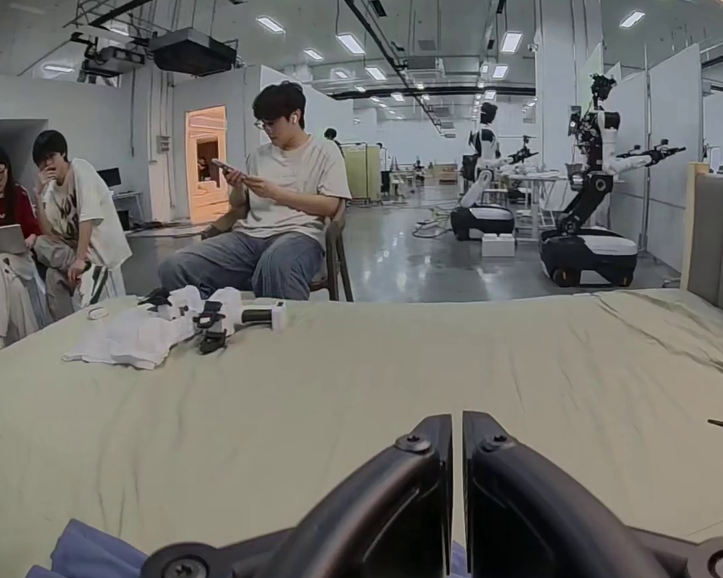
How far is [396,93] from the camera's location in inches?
269.81

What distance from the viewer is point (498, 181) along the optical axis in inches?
166.22

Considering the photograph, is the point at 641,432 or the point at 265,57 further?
the point at 265,57

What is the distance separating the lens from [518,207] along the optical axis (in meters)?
4.267

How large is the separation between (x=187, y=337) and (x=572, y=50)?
6.284m

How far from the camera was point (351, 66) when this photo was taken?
7.263 metres

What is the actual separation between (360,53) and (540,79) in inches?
150.18

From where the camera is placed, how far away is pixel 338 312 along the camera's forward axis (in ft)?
3.312

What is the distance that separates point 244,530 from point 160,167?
8.160m

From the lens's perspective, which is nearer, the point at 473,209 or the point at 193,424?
the point at 193,424

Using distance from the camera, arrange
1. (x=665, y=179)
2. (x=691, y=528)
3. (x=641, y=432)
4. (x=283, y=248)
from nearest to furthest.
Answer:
(x=691, y=528), (x=641, y=432), (x=283, y=248), (x=665, y=179)

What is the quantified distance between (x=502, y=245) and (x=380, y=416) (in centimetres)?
305.0

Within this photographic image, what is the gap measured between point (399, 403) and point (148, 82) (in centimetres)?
826.2

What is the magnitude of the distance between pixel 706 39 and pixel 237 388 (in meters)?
8.822

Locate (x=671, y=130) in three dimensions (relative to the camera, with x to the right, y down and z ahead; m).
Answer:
(2.300, -1.208, 2.024)

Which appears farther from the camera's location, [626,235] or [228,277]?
[626,235]

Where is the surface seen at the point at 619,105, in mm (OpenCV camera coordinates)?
(2581, -1915, 2947)

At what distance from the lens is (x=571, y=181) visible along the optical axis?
2351 mm

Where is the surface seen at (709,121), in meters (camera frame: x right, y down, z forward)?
(6.957, -3.437, 4.889)

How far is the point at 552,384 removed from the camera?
564 millimetres

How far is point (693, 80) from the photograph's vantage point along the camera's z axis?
1.569m

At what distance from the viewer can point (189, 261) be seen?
4.301 ft

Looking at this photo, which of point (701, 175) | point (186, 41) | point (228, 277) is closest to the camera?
point (701, 175)
